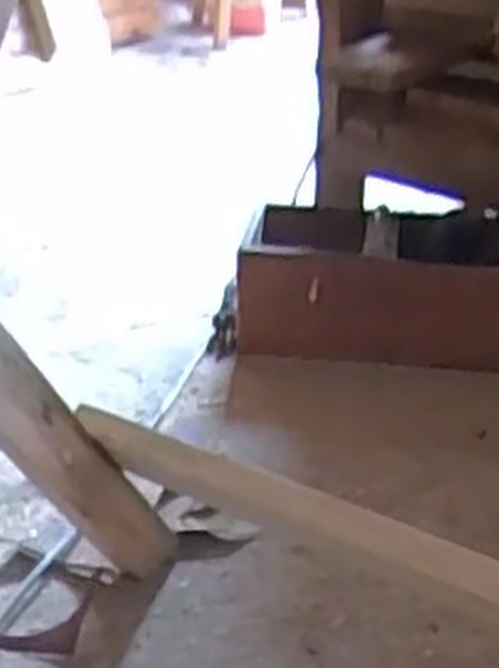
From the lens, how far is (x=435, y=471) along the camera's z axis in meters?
1.206

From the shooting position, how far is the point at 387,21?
1.596m

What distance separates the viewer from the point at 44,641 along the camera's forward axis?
947 millimetres

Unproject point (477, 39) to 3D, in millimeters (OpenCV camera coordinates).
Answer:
(284, -362, 1456)

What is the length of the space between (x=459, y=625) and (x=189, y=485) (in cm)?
28.3

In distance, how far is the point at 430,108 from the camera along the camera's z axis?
156.3 cm

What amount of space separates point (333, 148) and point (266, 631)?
0.885 metres

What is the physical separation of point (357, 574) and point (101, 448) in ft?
0.892

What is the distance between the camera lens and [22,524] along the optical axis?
1.115 meters

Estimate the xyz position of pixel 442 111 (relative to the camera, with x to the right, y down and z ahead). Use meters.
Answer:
(0.260, -0.296, 1.572)

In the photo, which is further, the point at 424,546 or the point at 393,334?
the point at 393,334

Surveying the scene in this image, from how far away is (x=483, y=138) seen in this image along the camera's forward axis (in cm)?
159.6

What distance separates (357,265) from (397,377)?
0.477 feet

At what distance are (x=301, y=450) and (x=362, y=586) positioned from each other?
0.244m

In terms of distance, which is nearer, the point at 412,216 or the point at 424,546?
the point at 424,546

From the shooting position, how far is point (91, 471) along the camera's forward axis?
920mm

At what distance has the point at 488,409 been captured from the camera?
52.26 inches

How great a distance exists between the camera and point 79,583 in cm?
101.8

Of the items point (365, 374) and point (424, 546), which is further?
point (365, 374)

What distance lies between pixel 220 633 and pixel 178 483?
0.175 meters

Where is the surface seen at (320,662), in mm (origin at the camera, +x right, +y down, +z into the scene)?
(58, 268, 935)
